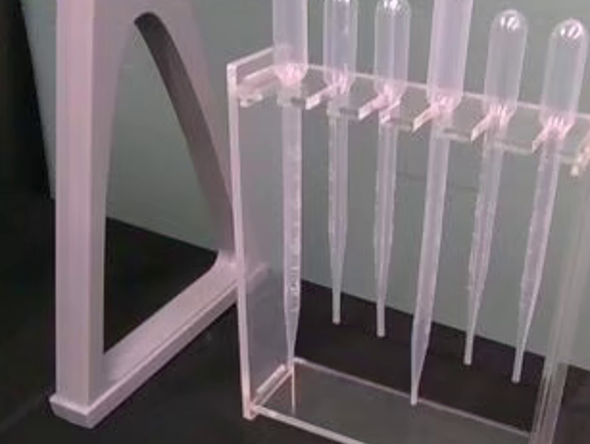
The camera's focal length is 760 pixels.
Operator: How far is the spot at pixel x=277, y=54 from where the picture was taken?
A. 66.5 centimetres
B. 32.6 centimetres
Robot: B
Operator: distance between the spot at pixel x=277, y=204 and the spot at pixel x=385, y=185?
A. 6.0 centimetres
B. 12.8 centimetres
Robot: A
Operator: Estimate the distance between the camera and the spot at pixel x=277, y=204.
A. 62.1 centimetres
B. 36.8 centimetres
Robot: B
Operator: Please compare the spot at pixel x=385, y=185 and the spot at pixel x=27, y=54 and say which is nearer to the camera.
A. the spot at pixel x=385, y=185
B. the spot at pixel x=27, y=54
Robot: A
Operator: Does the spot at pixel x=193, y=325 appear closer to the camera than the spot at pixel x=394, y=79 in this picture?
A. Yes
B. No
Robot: B
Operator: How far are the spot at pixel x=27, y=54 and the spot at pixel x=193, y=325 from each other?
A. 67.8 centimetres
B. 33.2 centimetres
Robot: A
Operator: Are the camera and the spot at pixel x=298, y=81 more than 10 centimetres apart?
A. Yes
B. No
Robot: A
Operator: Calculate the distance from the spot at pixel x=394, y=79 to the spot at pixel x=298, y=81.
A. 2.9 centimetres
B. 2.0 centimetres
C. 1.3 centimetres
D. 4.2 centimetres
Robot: D
